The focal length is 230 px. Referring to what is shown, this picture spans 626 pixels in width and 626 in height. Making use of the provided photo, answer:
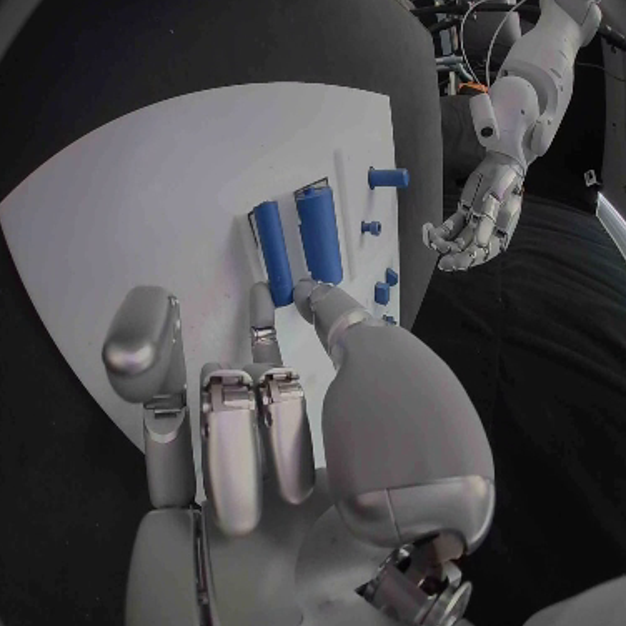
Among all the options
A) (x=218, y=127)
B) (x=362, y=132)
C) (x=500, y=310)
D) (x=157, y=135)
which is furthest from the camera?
(x=500, y=310)

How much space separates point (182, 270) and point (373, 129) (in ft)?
0.832

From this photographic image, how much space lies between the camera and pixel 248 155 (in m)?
0.134

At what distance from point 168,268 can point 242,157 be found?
0.073m

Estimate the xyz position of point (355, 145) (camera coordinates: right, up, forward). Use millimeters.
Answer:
(45, 145, 217)

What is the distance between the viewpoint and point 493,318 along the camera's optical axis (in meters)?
0.836

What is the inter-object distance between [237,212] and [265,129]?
0.177ft

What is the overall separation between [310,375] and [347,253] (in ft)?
0.360

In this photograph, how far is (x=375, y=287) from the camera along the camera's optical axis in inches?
11.53

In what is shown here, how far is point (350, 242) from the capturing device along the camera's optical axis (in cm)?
23.3

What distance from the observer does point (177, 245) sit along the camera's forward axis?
11.1cm

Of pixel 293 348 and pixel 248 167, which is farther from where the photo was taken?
pixel 293 348

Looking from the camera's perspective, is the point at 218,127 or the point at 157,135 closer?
the point at 157,135

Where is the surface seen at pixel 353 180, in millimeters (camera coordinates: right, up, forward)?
(42, 111, 218)

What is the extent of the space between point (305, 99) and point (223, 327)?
0.160 meters

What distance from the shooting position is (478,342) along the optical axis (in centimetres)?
78.6

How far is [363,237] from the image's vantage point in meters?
0.251

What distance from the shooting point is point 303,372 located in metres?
0.207

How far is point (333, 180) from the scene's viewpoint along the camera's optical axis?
0.201 meters

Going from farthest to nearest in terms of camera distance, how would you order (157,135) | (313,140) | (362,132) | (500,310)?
(500,310) > (362,132) > (313,140) > (157,135)

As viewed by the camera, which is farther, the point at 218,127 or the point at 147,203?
the point at 218,127

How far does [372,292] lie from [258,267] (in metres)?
0.181

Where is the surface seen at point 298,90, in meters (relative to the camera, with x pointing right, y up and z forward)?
(-0.012, 0.146, 0.152)
